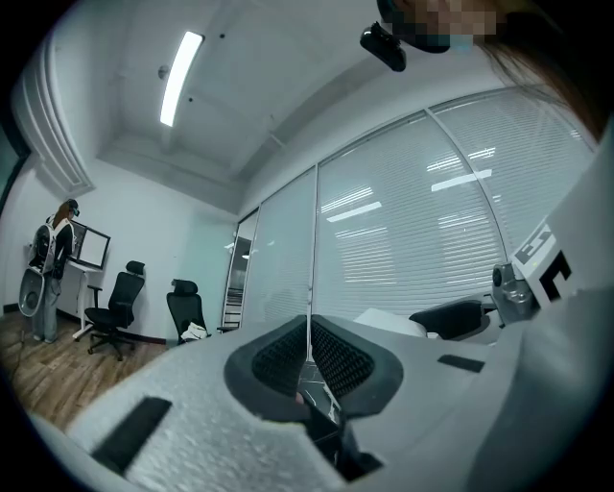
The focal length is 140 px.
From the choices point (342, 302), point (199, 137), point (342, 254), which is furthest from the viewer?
point (199, 137)

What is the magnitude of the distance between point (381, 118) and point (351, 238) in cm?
116.2

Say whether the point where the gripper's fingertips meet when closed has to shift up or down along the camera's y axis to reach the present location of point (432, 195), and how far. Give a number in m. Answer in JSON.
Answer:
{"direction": "up", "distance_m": 0.329}

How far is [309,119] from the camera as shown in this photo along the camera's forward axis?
1.92m

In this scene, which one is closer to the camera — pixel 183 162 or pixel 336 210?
pixel 336 210

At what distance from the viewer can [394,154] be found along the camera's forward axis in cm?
84.9

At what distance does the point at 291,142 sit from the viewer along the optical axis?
215.4 centimetres

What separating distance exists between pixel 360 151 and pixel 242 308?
2.14 meters

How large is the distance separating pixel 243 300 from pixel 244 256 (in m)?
1.24

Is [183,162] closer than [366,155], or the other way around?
[366,155]

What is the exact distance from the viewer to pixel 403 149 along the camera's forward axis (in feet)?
2.64

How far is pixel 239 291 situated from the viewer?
2541mm

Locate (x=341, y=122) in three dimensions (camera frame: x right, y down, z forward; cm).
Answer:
(40.0, -142.4, 135.6)

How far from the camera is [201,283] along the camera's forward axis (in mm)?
2119

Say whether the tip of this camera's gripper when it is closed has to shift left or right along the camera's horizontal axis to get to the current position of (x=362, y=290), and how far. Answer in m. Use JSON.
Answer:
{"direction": "right", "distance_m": 0.310}

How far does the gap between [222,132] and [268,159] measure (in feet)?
3.43

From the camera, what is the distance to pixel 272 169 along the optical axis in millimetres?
2296

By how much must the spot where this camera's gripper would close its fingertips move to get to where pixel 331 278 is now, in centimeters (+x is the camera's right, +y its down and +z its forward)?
(15.7, 16.7, 82.8)

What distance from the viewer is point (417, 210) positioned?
676mm

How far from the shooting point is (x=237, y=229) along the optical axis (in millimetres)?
2800

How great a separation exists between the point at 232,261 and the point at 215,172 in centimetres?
197.8

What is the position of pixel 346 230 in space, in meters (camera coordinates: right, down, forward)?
(0.275, -0.102, 0.965)

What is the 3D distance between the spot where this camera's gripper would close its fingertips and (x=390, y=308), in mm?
735

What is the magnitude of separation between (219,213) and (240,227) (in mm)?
501

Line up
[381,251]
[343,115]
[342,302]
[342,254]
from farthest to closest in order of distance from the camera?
[343,115], [342,254], [342,302], [381,251]

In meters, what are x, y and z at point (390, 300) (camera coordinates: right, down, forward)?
(0.435, 0.285, 0.657)
